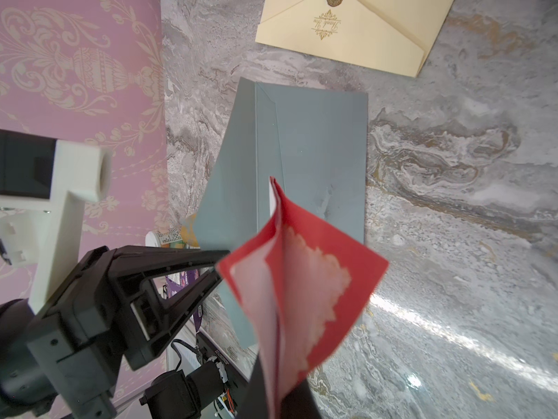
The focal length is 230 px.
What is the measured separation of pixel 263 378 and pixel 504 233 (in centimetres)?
20.3

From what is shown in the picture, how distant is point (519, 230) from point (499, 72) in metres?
0.106

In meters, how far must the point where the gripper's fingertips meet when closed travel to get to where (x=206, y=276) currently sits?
0.104

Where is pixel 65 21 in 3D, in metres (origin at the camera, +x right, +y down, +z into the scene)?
(-0.421, -0.344, 0.447)

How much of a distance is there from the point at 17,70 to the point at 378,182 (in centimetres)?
64.0

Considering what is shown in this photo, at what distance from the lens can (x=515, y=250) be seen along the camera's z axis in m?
0.172

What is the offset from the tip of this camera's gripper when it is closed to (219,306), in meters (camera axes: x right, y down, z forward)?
(-0.120, 0.134, 0.381)

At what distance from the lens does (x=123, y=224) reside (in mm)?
590

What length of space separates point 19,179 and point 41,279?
5.0 centimetres

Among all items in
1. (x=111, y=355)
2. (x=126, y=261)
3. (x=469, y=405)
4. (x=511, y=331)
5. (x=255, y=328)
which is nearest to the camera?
(x=255, y=328)

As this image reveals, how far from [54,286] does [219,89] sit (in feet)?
1.135

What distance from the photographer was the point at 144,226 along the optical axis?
62.5 centimetres

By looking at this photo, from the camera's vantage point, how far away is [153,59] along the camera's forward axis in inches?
22.41

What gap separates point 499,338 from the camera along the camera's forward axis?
185 millimetres

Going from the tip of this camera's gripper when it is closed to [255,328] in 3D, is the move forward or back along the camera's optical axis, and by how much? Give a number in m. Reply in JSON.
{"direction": "back", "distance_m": 0.025}

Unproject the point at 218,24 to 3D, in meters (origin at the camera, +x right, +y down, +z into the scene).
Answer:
(-0.097, -0.278, 0.372)

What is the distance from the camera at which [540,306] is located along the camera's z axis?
0.167m

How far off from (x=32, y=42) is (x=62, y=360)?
0.589 m

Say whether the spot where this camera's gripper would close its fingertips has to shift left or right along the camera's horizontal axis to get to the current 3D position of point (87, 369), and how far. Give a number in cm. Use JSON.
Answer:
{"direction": "left", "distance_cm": 9.7}

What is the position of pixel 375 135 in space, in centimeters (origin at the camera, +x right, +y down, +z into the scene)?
(9.4, -6.7, 22.8)

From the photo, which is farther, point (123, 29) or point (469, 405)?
point (123, 29)

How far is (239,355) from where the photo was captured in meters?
0.446

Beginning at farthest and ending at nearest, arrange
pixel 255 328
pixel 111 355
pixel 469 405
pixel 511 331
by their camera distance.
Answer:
pixel 469 405 → pixel 511 331 → pixel 111 355 → pixel 255 328

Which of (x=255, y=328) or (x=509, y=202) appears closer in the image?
(x=255, y=328)

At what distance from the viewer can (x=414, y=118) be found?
20.5cm

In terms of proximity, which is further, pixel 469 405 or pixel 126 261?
pixel 469 405

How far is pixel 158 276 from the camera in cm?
15.6
